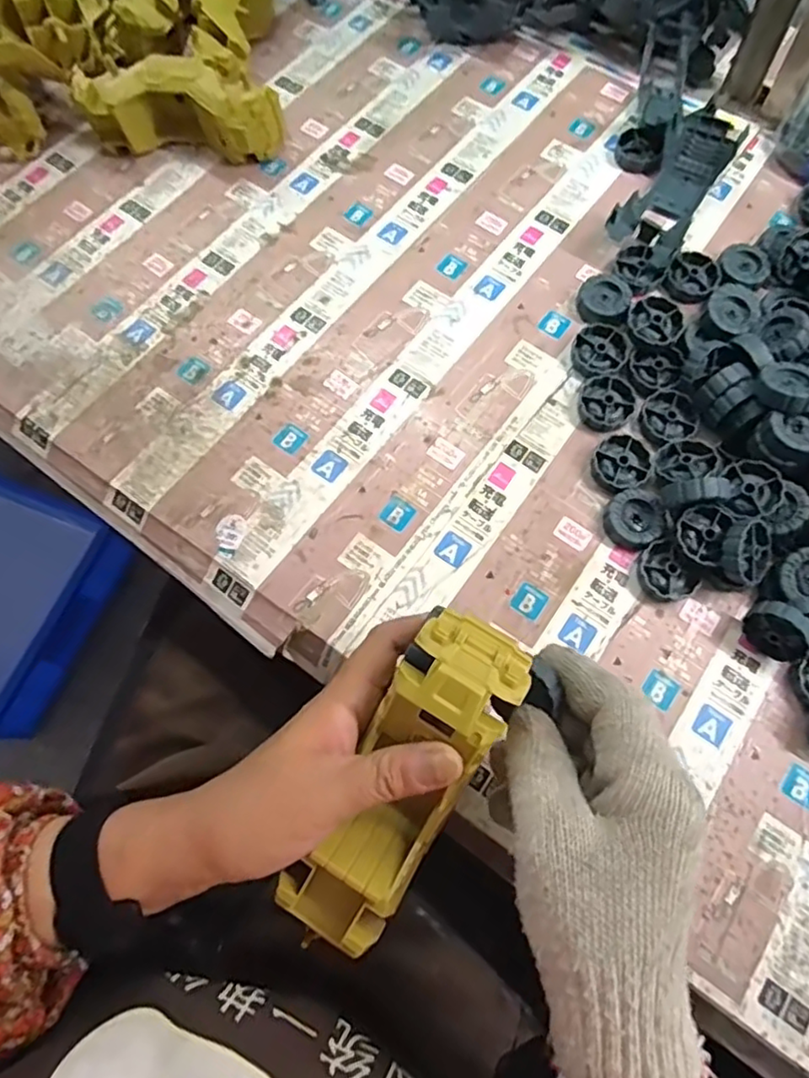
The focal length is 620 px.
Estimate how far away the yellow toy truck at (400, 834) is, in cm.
29.3
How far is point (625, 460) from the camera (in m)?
0.416
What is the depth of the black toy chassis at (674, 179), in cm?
47.9
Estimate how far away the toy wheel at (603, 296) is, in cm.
45.7
